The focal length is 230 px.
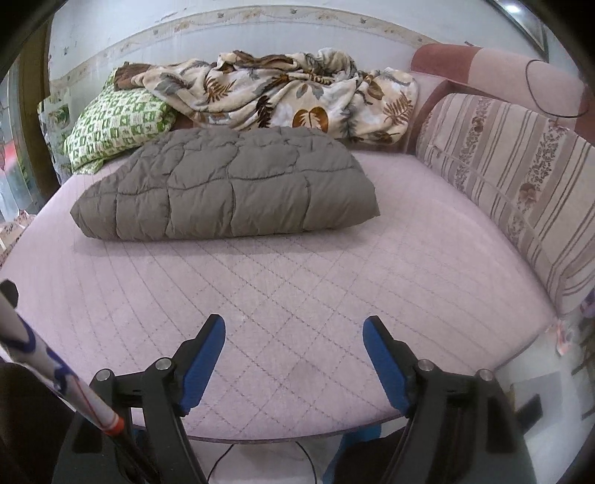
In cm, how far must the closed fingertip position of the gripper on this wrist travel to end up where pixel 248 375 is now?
10.9

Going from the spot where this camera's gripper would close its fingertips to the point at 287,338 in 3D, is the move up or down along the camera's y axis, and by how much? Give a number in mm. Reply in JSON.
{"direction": "down", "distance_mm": 46}

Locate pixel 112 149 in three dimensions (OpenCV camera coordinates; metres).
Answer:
(-0.619, -0.369, 0.531)

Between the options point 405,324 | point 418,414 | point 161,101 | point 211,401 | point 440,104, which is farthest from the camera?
point 440,104

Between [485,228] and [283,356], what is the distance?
0.520 m

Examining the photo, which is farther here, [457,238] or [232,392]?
[457,238]

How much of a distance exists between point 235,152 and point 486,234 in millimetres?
537

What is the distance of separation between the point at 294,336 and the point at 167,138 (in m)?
0.460

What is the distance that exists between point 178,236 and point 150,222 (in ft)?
0.159

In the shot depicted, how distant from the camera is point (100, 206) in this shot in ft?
0.846

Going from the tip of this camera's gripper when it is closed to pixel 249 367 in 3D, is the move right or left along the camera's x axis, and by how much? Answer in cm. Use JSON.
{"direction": "left", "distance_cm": 4.4}

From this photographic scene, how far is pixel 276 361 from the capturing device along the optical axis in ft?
0.675

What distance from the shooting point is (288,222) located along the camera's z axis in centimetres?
30.1

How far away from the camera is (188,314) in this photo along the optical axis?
234 mm

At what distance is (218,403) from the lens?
0.566ft

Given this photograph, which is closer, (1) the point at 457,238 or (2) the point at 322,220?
(2) the point at 322,220

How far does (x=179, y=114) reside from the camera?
1.890 feet

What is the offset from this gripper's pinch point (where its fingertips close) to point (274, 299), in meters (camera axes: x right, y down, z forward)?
(-0.023, 0.011, 0.130)

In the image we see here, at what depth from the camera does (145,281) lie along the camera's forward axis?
0.863 ft

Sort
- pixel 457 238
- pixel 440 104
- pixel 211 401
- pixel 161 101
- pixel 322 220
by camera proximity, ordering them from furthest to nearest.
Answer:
pixel 440 104
pixel 161 101
pixel 457 238
pixel 322 220
pixel 211 401

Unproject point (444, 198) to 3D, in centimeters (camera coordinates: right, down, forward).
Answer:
(38.3, -15.0, 47.6)

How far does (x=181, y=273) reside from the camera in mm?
278

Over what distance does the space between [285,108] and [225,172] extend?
46.0cm

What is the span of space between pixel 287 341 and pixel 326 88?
74.4 cm

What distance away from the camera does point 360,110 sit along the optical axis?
0.604m

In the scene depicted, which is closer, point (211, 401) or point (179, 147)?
point (211, 401)

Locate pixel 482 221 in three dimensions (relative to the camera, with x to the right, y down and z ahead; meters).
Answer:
(0.461, -0.088, 0.410)
